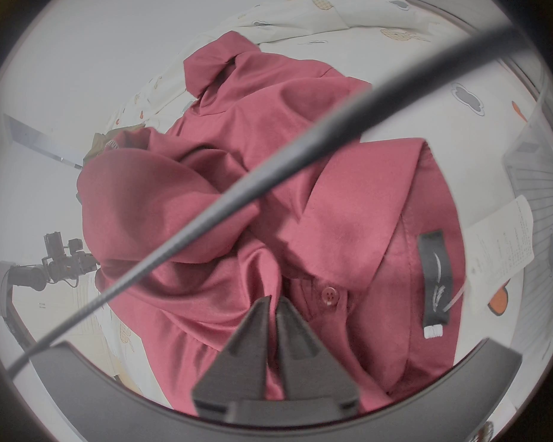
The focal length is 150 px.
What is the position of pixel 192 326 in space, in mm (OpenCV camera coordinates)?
(-62, 78, 92)

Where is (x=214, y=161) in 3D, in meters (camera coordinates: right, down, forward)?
(-0.045, -0.044, 0.103)

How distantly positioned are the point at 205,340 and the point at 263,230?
3.60 inches

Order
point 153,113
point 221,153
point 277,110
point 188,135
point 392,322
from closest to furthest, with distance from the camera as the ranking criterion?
point 392,322
point 277,110
point 221,153
point 188,135
point 153,113

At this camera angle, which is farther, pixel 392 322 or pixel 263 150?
pixel 263 150

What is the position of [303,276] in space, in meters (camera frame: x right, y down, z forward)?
(0.016, 0.033, 0.088)

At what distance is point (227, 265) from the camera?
0.101m

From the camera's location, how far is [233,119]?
110 mm

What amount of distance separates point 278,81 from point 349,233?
16.9 cm

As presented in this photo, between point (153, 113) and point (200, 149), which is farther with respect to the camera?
point (153, 113)

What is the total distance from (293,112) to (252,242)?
82 millimetres

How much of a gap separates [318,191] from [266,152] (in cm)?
4.3

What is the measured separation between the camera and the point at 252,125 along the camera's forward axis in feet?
0.318

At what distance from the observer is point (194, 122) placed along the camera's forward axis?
0.192 m

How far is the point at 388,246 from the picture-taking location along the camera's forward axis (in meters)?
0.072

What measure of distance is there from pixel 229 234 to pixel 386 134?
0.137m

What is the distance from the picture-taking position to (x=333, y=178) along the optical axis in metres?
0.088

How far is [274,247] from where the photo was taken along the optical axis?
3.91 inches

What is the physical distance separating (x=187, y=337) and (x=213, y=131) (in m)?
0.172

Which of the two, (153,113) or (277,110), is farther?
(153,113)

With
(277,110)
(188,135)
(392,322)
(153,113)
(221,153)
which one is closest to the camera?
(392,322)

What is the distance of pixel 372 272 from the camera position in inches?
2.84

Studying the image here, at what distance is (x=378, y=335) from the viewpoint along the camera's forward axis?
2.41 inches
